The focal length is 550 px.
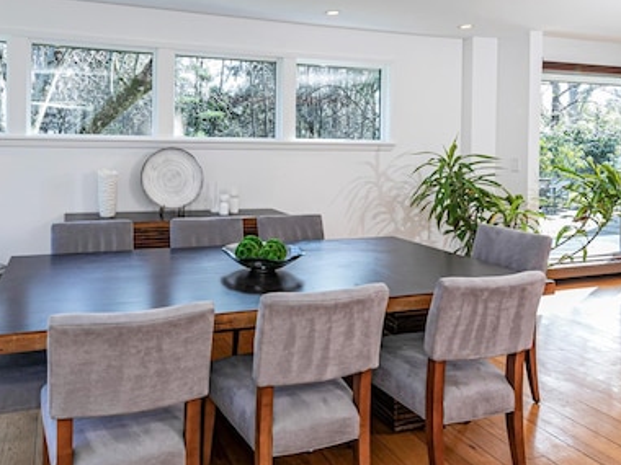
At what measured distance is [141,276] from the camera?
2299 mm

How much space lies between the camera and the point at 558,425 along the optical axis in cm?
287

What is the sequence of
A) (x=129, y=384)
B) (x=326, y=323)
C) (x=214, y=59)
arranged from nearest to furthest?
(x=129, y=384)
(x=326, y=323)
(x=214, y=59)

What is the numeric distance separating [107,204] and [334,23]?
2.54 metres

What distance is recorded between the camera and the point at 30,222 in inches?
155

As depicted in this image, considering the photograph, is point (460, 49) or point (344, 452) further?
point (460, 49)

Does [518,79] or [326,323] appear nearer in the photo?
[326,323]

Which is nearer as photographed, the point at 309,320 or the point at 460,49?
the point at 309,320

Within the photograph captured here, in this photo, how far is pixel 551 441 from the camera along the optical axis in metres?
2.70

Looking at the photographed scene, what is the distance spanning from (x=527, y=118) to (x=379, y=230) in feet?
5.66

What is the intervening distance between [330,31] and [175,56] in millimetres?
1439

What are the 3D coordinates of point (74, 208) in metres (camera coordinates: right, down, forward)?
(-1.83, -0.19, 4.07)

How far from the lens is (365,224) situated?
533 centimetres

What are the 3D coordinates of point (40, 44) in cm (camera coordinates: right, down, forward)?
(-206, -144, 398)

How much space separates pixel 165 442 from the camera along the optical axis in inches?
62.0

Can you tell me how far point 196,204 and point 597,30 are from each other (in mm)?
4091

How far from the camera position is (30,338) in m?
1.54

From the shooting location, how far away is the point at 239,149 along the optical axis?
4645 millimetres

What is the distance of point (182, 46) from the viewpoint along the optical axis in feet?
14.4

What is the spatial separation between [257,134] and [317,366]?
340 cm

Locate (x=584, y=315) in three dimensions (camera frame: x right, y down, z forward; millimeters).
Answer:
(2230, 694, 4903)

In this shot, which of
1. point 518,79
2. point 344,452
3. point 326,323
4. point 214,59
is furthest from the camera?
point 518,79

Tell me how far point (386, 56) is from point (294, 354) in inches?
165
